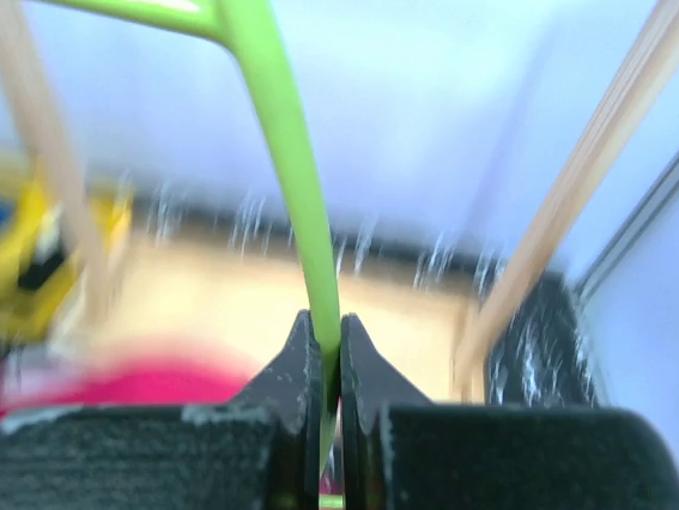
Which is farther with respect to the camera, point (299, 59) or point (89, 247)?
point (299, 59)

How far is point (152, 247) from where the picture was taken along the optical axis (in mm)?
741

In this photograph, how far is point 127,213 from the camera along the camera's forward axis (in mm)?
750

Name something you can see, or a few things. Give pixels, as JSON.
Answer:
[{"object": "wire", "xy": [291, 174]}]

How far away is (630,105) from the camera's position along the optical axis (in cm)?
34.4

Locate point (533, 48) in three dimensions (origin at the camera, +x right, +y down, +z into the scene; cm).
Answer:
(24.6, -26.2, 59.5)

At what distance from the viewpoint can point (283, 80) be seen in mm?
78

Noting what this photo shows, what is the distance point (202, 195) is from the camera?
2.821ft

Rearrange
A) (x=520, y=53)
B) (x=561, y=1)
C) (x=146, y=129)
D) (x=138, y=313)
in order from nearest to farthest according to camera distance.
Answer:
(x=561, y=1) < (x=520, y=53) < (x=138, y=313) < (x=146, y=129)

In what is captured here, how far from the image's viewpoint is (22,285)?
25.94 inches

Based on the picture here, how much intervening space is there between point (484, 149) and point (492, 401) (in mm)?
372

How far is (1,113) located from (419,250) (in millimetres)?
760

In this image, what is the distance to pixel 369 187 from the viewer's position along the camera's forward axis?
793mm

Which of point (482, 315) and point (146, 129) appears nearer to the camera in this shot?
point (482, 315)

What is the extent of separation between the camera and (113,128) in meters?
0.78

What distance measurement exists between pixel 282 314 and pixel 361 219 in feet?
0.78

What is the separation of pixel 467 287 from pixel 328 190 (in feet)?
0.96

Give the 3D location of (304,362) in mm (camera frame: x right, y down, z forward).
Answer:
(-7, 23, 99)
